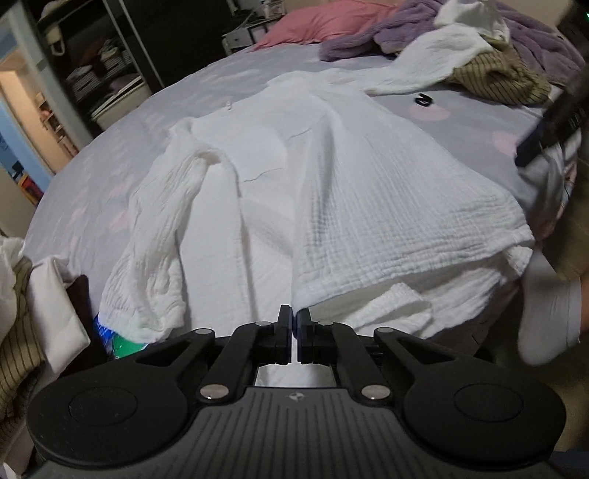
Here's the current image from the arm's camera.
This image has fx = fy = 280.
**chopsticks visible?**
No

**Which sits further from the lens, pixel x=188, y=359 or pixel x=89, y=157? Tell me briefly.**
pixel x=89, y=157

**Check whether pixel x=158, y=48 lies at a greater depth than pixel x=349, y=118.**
Yes

